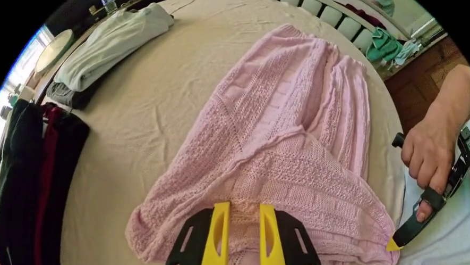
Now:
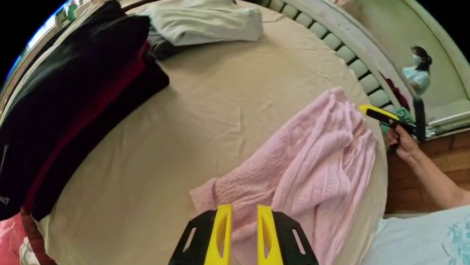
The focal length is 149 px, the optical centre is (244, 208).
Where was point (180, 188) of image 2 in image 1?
[124, 225]
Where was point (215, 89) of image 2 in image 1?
[128, 105]
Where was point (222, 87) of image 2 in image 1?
[134, 98]
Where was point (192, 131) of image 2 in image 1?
[116, 162]
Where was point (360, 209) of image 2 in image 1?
[373, 157]
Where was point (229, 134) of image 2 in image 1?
[149, 144]
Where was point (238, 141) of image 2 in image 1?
[160, 146]
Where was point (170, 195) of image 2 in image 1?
[119, 235]
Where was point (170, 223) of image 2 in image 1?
[129, 262]
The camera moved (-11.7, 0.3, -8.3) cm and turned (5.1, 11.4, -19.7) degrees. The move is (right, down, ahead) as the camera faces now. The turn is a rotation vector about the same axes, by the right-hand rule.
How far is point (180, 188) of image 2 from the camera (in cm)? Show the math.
Same point in image 1: (124, 225)
Lens distortion: too large to triangulate
Depth ≈ 22.9 cm
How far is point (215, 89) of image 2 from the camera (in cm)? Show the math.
Same point in image 1: (128, 105)
Lens distortion: too large to triangulate
Depth ≈ 25.1 cm
